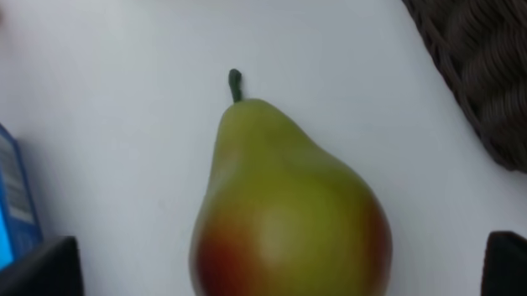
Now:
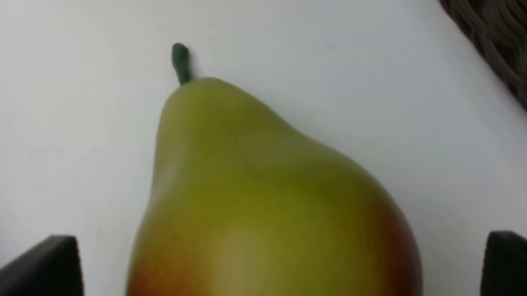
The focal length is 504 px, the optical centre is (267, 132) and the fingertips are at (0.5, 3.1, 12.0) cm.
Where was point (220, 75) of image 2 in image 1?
[264, 98]
